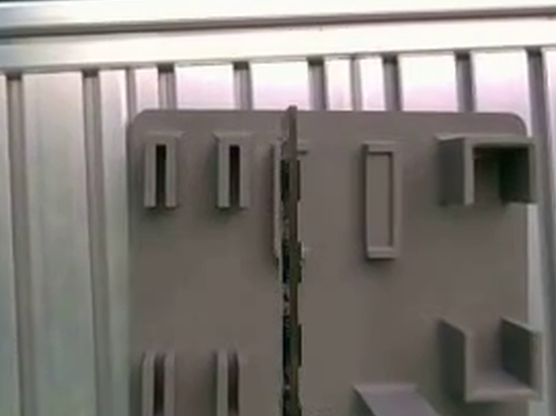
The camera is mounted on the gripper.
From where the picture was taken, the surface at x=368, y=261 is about 429mm away.
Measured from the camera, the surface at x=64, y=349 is 422mm away.
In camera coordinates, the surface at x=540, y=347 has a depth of 402mm.
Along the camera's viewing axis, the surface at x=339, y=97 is 430mm out.
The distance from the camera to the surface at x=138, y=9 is 417mm.
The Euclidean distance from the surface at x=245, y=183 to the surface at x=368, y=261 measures 80mm.
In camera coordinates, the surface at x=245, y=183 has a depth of 398mm.
